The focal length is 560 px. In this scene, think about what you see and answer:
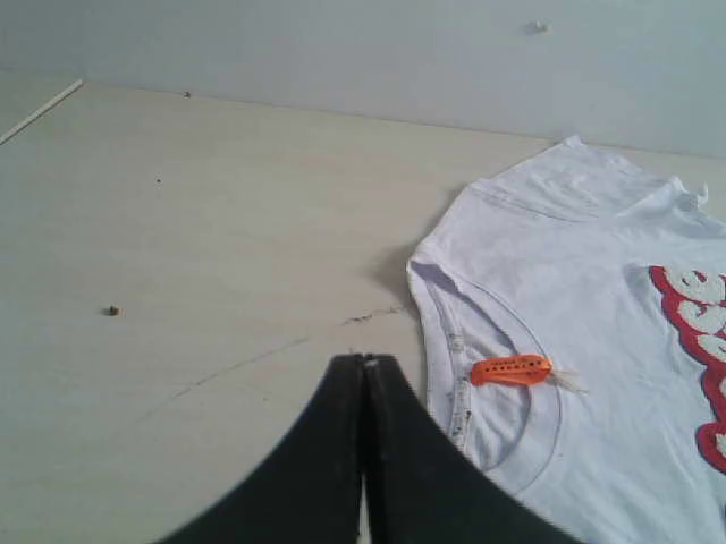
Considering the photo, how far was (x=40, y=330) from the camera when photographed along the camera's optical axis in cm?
34.5

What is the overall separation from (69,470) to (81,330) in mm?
99

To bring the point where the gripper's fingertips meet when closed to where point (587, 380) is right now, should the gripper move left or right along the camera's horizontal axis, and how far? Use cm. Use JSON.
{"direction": "right", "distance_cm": 14.2}

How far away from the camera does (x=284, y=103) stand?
2.179 feet

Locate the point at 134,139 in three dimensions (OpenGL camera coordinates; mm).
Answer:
(-225, 106, -559)

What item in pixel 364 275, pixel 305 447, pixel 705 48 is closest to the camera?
pixel 305 447

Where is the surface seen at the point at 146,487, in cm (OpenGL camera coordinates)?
(-10.3, -11.6, -27.1)

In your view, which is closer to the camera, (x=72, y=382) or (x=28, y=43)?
(x=72, y=382)

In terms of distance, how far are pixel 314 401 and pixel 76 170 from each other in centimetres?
48.4

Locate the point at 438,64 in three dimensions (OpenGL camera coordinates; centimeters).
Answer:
(8.6, 20.4, -62.4)

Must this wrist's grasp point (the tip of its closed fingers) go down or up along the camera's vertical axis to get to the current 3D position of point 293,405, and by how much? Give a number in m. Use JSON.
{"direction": "down", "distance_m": 0.058}

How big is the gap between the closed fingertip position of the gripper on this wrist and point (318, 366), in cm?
22.8

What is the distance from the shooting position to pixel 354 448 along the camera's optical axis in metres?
0.082

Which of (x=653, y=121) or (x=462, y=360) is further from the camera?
(x=653, y=121)

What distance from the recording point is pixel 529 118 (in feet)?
2.159

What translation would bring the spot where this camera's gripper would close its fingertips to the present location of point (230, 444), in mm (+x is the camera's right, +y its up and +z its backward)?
(-70, -72, -175)

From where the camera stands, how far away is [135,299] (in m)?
0.375

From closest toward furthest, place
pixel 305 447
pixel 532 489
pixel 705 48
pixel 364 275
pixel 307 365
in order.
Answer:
pixel 305 447, pixel 532 489, pixel 307 365, pixel 364 275, pixel 705 48

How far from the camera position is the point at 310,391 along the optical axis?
1.072ft

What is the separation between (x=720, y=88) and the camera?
2.038 feet

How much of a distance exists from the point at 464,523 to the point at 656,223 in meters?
0.537

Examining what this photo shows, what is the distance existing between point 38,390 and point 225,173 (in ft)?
0.865

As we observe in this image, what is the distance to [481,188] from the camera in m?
0.549

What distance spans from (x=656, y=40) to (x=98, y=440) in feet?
2.052

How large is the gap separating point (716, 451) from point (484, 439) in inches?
5.28

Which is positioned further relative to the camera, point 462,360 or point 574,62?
point 574,62

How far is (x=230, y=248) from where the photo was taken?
0.430 m
